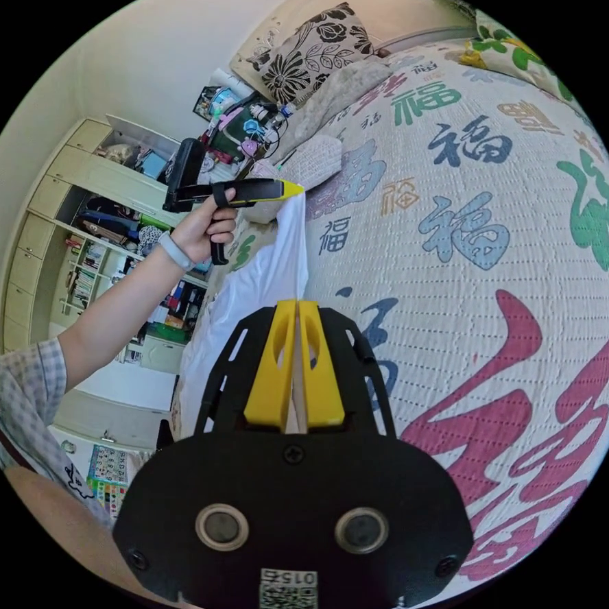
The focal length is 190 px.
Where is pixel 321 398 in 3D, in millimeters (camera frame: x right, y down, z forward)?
(6, 34, 65)

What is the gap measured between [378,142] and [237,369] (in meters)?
0.37

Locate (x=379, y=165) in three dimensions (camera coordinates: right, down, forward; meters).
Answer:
(0.108, -0.197, 0.221)

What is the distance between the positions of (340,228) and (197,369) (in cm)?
51.2

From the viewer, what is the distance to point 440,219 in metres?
0.14

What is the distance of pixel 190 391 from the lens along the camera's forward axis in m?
0.49

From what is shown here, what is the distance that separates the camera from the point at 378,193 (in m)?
0.21

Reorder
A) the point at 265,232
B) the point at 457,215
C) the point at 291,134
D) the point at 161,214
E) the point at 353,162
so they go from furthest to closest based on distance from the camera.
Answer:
1. the point at 161,214
2. the point at 291,134
3. the point at 265,232
4. the point at 353,162
5. the point at 457,215

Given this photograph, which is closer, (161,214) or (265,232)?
(265,232)

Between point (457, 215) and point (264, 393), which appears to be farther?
point (457, 215)

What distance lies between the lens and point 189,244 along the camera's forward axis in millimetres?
232

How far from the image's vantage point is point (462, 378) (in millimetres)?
95

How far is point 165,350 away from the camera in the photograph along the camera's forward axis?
179.6cm

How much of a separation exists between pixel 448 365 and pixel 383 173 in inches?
9.37

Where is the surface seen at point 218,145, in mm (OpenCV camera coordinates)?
(-616, -1165, 1036)

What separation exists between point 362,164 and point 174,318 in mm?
2515

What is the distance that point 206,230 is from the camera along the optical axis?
0.769 ft

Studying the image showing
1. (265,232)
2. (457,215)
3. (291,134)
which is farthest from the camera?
(291,134)

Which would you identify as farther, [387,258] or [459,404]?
[387,258]

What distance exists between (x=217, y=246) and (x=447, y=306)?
0.912 feet

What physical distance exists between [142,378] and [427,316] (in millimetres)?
3189

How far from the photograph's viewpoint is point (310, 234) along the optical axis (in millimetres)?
287

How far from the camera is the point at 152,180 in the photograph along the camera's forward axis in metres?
1.41
